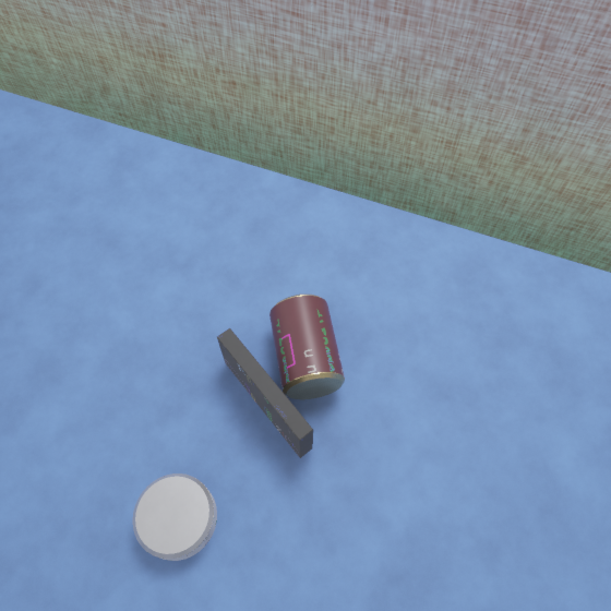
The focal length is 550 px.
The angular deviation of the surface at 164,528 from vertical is 90 deg.
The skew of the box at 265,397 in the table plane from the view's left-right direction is 51 deg.
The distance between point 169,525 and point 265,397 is 16.4 cm.
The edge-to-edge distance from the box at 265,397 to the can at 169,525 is 10.2 cm.
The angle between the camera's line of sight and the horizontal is 61 deg.
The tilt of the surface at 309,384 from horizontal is 89 deg.
